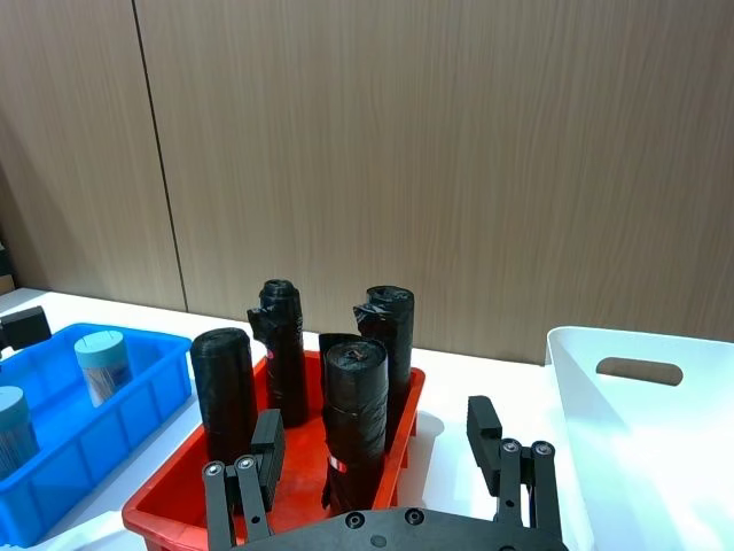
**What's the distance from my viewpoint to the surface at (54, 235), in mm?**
The distance from the camera to the surface at (54, 235) is 795 millimeters.

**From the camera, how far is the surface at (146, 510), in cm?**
The surface at (146, 510) sits 32.2 centimeters from the camera.

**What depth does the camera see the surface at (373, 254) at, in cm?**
The range from the camera to the surface at (373, 254) is 62.3 centimeters.

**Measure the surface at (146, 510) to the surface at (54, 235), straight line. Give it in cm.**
The surface at (146, 510) and the surface at (54, 235) sit about 66.1 centimeters from each other.

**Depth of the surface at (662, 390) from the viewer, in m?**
The z-distance from the camera to the surface at (662, 390) is 0.451 meters.

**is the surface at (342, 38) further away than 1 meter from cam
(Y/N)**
N

